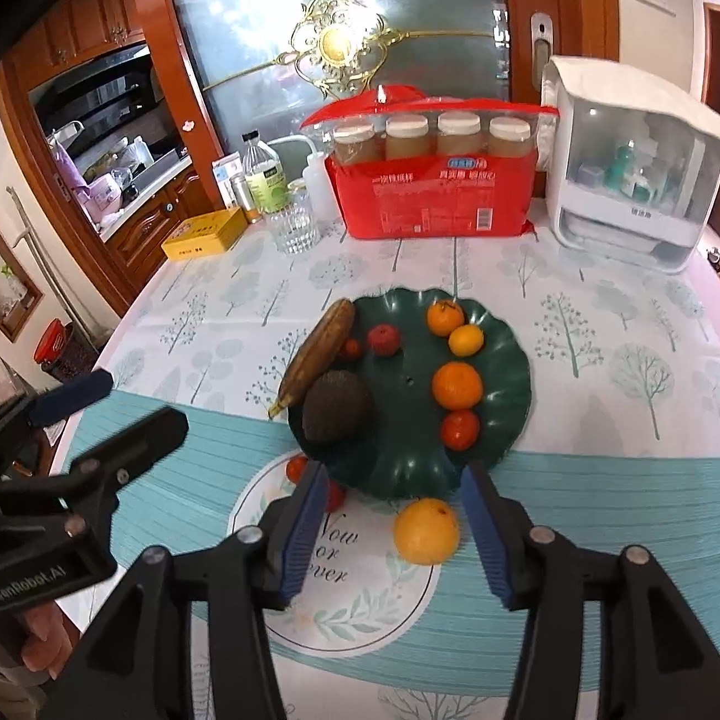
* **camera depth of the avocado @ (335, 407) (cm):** 28
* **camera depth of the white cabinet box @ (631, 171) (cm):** 31
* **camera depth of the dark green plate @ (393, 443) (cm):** 31
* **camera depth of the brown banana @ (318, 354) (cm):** 31
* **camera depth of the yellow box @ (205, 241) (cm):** 54
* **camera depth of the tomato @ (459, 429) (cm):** 28
